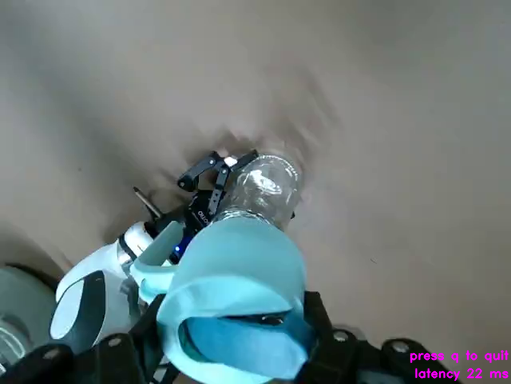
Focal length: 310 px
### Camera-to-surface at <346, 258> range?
434 millimeters

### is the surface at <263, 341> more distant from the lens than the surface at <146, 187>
no

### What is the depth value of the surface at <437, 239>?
396 millimeters

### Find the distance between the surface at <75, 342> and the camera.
339 millimeters

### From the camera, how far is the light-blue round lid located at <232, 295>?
111 millimeters

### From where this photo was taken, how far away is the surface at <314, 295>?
142 millimeters

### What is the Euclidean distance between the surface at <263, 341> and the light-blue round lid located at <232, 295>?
19 millimeters

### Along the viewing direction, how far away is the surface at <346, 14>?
323 millimeters

